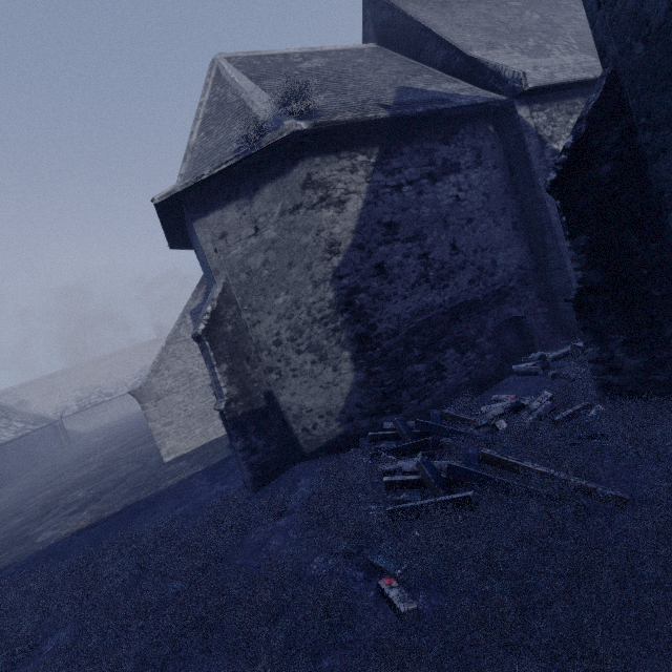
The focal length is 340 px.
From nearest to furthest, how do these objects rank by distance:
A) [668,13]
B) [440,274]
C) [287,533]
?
[668,13], [287,533], [440,274]

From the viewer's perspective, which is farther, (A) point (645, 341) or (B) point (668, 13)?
(A) point (645, 341)

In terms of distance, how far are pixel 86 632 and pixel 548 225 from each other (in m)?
12.7

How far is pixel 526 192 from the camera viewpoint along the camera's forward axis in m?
9.38

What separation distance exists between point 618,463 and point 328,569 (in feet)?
13.9

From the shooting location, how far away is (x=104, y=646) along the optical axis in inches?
183

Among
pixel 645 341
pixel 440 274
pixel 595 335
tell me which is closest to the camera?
pixel 645 341

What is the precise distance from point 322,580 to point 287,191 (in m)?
7.27

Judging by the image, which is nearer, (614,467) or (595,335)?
(614,467)

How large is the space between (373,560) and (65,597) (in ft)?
18.9

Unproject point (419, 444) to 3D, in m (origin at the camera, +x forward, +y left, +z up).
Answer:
(6.37, -1.58, -2.06)

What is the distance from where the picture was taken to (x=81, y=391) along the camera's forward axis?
44750mm

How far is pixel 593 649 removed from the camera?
2607 millimetres

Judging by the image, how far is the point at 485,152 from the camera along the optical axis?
30.3ft

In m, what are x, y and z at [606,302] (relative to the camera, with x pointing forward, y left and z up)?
(5.24, -4.22, 0.52)

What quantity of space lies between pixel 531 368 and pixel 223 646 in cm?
836

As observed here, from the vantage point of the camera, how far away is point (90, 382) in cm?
4584

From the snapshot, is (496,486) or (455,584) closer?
(455,584)

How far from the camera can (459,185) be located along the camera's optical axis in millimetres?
8820

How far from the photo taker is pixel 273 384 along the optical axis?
859 cm

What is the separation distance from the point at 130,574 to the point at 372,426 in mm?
5554

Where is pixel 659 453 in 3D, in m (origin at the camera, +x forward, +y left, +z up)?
(4.36, -4.20, -1.52)

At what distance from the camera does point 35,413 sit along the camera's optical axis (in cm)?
3391
